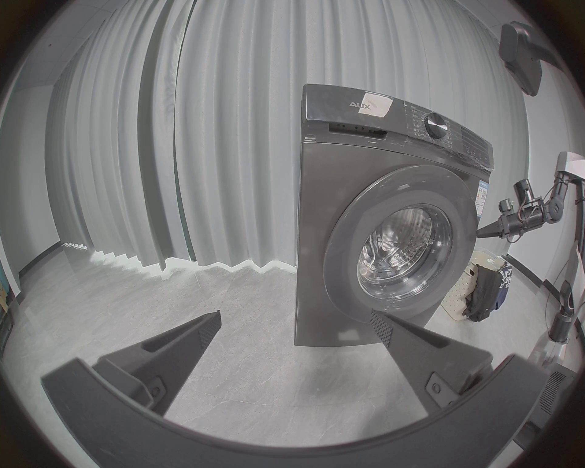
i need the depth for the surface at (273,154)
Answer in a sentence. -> I'd say 79.1 centimeters.
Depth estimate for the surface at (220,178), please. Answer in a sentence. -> I'd say 81.7 centimeters.
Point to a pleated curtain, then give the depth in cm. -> (200,151), 76.6 centimeters
